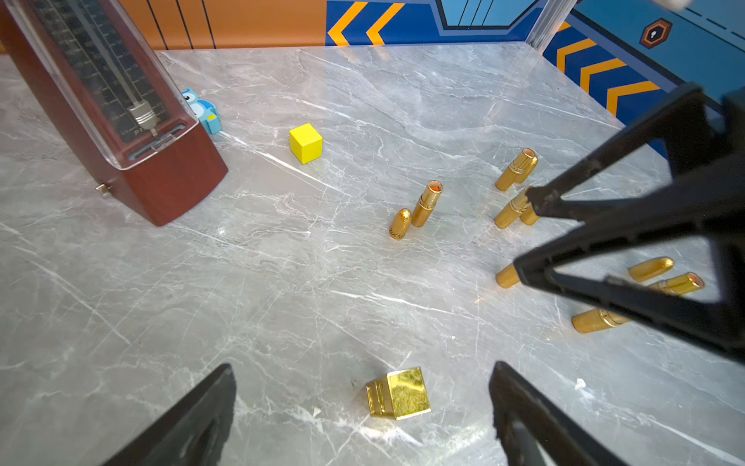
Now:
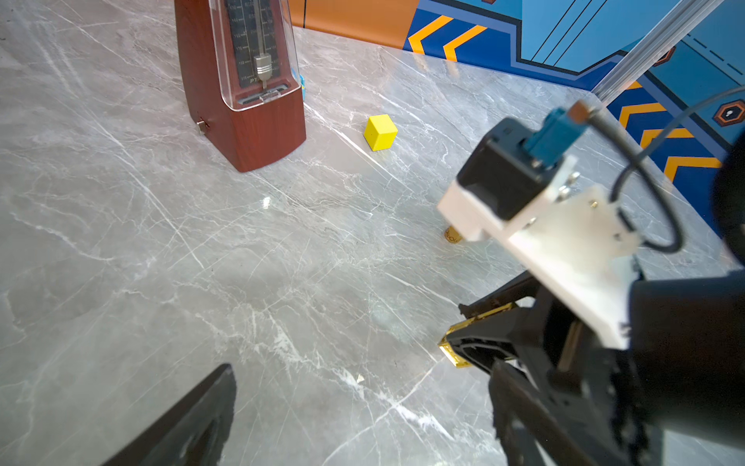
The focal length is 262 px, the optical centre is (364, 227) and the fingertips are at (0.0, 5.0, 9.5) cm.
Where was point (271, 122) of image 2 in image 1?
[175, 168]
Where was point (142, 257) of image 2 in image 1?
[57, 351]
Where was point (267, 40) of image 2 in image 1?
[139, 86]
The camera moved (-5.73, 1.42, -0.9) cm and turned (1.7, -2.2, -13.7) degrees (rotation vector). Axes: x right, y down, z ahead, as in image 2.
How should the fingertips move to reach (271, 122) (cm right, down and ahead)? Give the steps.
Match in image 1: (175, 168)
Lens distortion: small
With the camera's turn undone = (175, 168) rotated by (-1.7, 2.2, 13.7) degrees = (209, 137)
Parallax in x = 209 - 271 = -62 px
Pixels from centre = 209 - 364 = -155 px
Depth = (focal length · move right - pixels from centre · move ahead) / parallax = (262 · (-5.73) - (-155) · (-0.9)) / (-62) = (-1501.26 - 139.5) / (-62) = -1640.76 / (-62) = 26.5 cm
Right of the camera ≈ -9.4 cm
Down from the camera ≈ -9.9 cm
From the fingertips = (right, down, depth) - fingertips = (-9.4, -9.9, 26.5) - (0.0, 5.0, 9.5) = (-9.4, -14.9, 17.0) cm
Is that point where the fingertips would close? no
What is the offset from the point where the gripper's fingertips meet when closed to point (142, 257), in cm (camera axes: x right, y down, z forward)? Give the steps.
Match in image 1: (57, 351)
Lens distortion: small
With the camera's turn undone = (57, 351) rotated by (-1.7, 2.2, 13.7) degrees = (57, 282)
Parallax in x = 57 - 142 = -85 px
Pixels from centre = 57 - 364 = -307 px
Depth = (focal length · move right - pixels from centre · move ahead) / parallax = (262 · (-5.73) - (-307) · (-0.9)) / (-85) = (-1501.26 - 276.3) / (-85) = -1777.56 / (-85) = 20.9 cm
Right of the camera ≈ -17.7 cm
Down from the camera ≈ 2.2 cm
From the fingertips = (right, down, depth) - fingertips = (-17.7, 2.2, 20.9) - (0.0, 5.0, 9.5) = (-17.7, -2.8, 11.4) cm
Is that point where the fingertips would close? no
